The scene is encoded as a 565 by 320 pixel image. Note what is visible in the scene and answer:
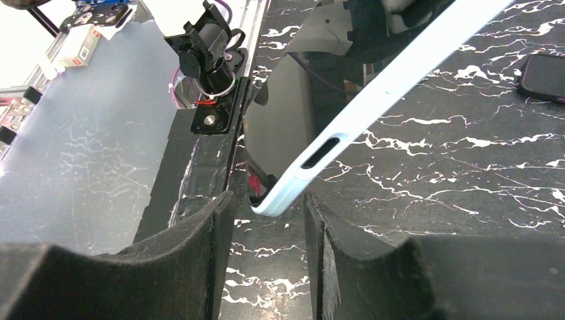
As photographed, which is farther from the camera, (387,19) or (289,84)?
(289,84)

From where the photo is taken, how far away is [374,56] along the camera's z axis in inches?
3.46

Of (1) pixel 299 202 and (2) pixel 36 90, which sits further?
(2) pixel 36 90

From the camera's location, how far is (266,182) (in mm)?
133

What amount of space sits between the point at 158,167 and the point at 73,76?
0.40m

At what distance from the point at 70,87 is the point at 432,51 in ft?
2.56

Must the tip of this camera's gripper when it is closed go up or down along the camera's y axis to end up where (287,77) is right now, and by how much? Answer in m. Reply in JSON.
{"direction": "up", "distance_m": 0.058}

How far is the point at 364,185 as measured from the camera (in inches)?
15.10

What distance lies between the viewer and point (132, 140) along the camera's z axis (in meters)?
0.52

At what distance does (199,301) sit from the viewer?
0.271 feet

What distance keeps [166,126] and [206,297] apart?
47.8cm

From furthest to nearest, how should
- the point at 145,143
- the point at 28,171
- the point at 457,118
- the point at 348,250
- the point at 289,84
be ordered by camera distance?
the point at 28,171 → the point at 145,143 → the point at 457,118 → the point at 289,84 → the point at 348,250

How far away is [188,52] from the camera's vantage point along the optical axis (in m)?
0.41

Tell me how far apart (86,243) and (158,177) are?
0.14 metres

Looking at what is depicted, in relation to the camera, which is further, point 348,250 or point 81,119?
point 81,119

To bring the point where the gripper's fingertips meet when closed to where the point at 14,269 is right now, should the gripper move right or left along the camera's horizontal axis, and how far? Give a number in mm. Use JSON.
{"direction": "left", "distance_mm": 22}

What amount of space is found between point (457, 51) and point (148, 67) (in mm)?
587

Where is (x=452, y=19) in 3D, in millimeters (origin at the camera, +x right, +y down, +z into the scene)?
(42, -36, 71)

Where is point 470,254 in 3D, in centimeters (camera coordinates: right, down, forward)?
(2.2, 1.1, 3.3)

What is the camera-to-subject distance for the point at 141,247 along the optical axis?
0.250 ft

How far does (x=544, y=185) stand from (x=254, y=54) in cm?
48.9

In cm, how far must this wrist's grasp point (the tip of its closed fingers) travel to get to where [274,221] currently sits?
24.6

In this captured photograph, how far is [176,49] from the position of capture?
16.31 inches

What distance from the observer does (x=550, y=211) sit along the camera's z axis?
0.32 m

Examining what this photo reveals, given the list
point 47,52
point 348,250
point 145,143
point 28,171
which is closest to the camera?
point 348,250

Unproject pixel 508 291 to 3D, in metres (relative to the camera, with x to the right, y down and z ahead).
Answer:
(0.024, 0.014, 0.031)

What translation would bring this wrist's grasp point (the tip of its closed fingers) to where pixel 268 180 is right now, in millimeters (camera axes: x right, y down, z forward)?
(1, -10, -17)
